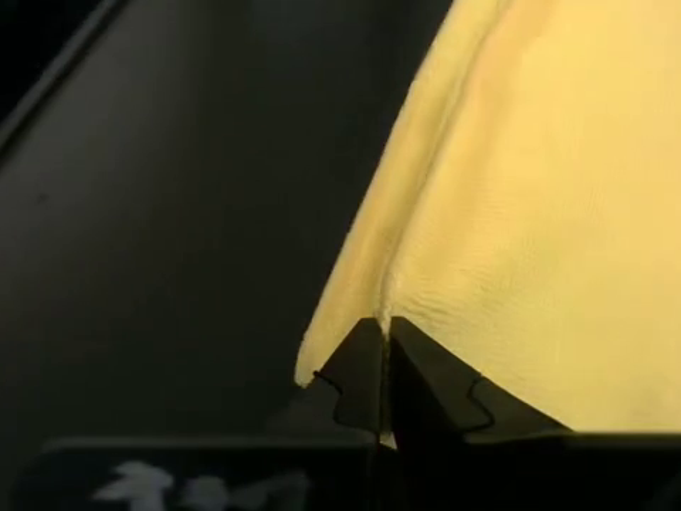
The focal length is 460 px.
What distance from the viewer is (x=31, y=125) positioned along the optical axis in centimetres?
16.9

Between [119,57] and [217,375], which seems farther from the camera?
[119,57]

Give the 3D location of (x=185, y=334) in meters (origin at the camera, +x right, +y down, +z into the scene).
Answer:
(-0.046, 0.024, 0.137)

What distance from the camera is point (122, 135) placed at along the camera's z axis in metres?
0.167

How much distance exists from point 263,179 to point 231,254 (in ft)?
0.094

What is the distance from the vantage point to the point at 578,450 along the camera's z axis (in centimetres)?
3.5

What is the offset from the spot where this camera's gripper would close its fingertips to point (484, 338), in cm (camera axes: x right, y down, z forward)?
(3.3, 0.6, 2.9)

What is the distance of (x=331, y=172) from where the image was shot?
6.18 inches

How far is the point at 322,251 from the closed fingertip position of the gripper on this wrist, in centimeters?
4.5

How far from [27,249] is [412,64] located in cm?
15.0

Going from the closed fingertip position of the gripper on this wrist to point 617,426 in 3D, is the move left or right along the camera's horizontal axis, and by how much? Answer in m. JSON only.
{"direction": "right", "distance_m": 0.072}

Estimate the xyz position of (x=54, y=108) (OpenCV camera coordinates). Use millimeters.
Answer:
(-108, -55, 172)

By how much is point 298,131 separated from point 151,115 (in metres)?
0.056

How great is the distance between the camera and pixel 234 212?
0.499 feet

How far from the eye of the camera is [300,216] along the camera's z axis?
15.1 cm

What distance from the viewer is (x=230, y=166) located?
0.159 m

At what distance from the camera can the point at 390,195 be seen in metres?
0.149

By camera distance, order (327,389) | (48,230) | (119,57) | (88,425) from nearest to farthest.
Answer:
1. (327,389)
2. (88,425)
3. (48,230)
4. (119,57)

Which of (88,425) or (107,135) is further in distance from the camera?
(107,135)

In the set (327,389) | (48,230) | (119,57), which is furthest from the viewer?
(119,57)

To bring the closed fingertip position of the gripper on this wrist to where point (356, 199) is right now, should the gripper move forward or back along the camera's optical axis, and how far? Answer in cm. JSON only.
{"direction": "forward", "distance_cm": 4.3}

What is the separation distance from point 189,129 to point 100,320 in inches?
2.87

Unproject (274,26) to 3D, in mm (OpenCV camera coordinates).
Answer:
(-27, -92, 185)

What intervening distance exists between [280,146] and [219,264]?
4.7cm

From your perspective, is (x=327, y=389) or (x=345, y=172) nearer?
(x=327, y=389)

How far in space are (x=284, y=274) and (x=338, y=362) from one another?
6.8 cm

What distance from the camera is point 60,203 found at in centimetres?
15.7
